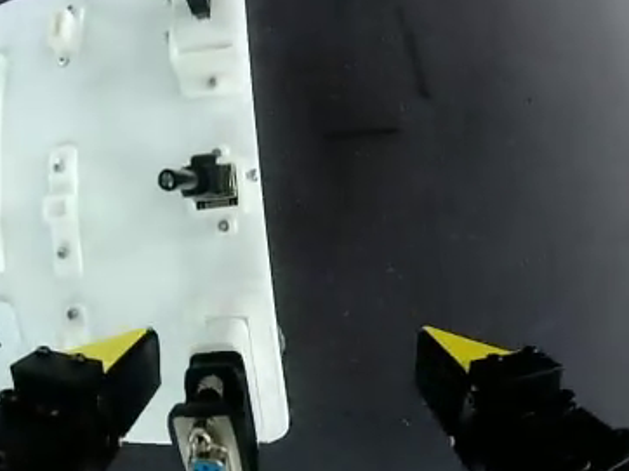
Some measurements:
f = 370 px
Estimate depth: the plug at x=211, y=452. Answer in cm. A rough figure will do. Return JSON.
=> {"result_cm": 7}
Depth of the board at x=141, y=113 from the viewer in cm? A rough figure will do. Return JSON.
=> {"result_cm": 15}
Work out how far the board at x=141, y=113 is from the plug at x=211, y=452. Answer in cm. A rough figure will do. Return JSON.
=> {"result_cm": 14}
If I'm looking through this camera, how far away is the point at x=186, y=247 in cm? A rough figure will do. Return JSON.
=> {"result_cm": 15}
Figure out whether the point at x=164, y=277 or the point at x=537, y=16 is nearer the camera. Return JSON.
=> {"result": "point at x=164, y=277"}
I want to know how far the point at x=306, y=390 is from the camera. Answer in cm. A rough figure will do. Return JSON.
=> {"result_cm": 17}
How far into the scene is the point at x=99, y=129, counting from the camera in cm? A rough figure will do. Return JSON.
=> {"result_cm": 14}
